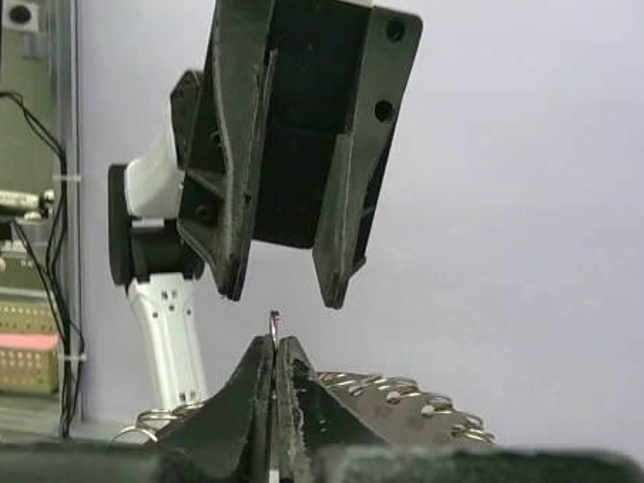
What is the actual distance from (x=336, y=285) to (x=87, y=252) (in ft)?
2.235

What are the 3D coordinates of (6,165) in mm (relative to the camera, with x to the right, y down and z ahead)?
(-1376, -332, 2350)

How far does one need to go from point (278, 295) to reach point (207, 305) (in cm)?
10.4

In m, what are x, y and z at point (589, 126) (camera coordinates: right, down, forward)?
(0.335, -0.144, 0.736)

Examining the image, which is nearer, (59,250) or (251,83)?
(251,83)

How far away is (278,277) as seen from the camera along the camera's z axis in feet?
2.554

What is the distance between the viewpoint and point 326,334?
792 mm

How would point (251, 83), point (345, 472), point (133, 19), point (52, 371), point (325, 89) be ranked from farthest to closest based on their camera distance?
point (52, 371)
point (133, 19)
point (325, 89)
point (251, 83)
point (345, 472)

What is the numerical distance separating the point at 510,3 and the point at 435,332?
0.429 m

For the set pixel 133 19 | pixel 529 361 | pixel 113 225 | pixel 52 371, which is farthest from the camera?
pixel 52 371

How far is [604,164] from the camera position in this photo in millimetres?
745

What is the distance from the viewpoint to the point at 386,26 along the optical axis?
0.718ft

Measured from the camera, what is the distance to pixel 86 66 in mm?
722

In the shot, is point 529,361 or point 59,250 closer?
point 59,250

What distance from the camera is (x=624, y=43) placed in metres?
0.717

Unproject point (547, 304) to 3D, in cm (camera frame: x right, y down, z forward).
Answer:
(30.8, 8.7, 78.1)

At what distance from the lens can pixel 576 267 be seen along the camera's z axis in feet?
2.530

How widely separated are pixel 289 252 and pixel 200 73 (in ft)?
1.404

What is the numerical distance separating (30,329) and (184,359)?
2.406 ft

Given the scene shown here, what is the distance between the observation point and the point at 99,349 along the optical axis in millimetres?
792

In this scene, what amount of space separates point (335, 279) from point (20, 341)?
0.916 m

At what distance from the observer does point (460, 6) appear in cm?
71.0

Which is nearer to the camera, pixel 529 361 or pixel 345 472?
pixel 345 472
